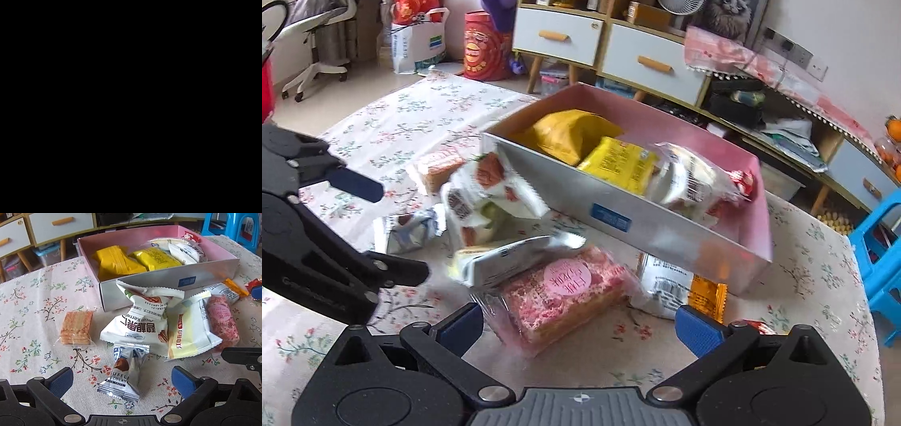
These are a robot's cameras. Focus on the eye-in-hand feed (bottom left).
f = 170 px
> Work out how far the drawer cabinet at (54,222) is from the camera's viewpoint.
801 mm
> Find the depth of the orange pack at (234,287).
248 mm
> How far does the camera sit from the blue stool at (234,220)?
793 mm
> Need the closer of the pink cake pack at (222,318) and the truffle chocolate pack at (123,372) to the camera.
the truffle chocolate pack
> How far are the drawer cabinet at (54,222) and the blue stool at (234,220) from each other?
1098 mm
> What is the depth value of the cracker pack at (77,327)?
188 mm
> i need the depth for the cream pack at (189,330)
173 mm
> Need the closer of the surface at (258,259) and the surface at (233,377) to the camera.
the surface at (233,377)
